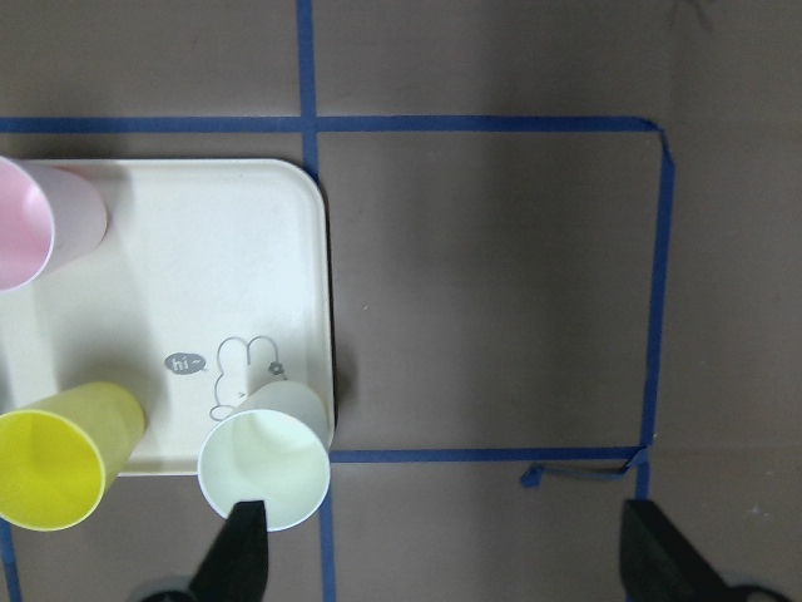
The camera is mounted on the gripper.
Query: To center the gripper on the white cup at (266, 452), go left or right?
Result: left
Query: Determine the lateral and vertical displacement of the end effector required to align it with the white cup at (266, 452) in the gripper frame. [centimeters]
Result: left 11.4 and down 7.9
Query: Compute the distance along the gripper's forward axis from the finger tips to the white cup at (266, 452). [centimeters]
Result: 25.0
